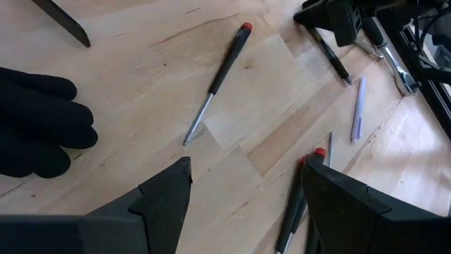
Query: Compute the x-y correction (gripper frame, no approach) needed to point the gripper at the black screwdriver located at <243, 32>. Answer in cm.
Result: Move the gripper 0.9 cm right and 7.0 cm up.
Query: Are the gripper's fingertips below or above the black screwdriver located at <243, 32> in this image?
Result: In the image, the gripper's fingertips are below the black screwdriver located at <243, 32>.
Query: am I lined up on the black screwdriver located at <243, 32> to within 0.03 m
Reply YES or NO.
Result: NO.
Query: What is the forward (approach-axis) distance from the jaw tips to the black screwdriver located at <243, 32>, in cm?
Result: About 20.3 cm, forward only.
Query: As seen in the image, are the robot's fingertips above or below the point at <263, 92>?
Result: The robot's fingertips appear below the point at <263, 92> in the image.
